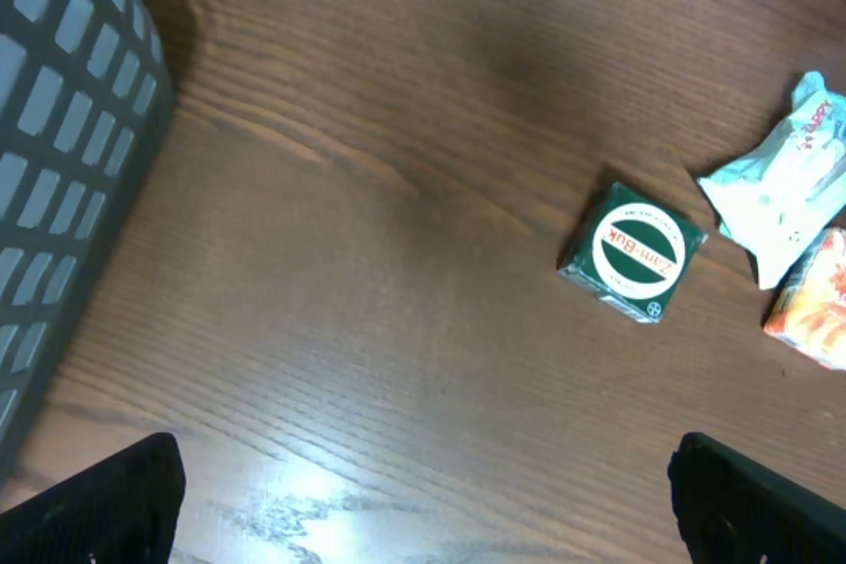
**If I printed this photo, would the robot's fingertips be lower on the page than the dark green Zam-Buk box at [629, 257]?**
yes

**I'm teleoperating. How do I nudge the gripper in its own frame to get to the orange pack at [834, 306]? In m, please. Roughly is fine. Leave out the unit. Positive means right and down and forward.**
0.24, 0.07, 0.19

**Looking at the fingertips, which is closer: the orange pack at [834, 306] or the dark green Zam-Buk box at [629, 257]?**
dark green Zam-Buk box

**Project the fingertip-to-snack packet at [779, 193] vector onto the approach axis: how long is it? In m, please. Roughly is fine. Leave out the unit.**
0.22

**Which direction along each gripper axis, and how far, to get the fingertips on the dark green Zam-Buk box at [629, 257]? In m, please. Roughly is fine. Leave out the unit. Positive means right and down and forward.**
0.12, 0.05, 0.20

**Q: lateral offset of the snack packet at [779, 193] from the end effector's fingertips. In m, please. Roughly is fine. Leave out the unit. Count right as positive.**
0.21

